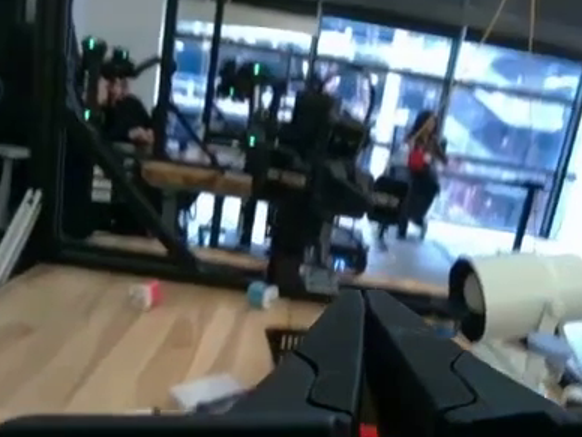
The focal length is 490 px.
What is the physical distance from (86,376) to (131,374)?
41 millimetres

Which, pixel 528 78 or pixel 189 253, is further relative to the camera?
pixel 528 78

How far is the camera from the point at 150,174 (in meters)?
1.697

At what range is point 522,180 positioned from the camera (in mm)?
3965

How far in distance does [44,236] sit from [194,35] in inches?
126.72

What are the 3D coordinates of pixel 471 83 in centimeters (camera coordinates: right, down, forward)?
(145.8, -108.6, 385.9)

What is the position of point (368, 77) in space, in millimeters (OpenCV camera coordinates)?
(627, -1131, 3921)

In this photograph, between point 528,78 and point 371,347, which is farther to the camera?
point 528,78

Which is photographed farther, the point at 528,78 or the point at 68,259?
the point at 528,78

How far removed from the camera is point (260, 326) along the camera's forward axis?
64.2 centimetres

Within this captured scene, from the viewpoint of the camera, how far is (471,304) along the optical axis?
0.579 meters

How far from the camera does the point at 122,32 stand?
325.2cm

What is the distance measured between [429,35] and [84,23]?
249.6 centimetres

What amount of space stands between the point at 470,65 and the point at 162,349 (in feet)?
12.808

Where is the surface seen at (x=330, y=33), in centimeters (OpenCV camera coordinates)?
(32.3, -145.9, 389.2)

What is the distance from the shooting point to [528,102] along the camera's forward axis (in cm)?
384.3

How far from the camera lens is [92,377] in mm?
481

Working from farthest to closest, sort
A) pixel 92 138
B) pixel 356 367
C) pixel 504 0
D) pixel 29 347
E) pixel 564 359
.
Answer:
pixel 504 0 → pixel 92 138 → pixel 29 347 → pixel 564 359 → pixel 356 367

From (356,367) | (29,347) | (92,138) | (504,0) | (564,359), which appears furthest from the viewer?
(504,0)

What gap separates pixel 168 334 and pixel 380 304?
1.757ft

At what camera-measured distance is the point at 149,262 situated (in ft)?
2.493

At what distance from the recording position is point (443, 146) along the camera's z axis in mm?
3967

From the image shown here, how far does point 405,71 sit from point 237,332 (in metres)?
3.665
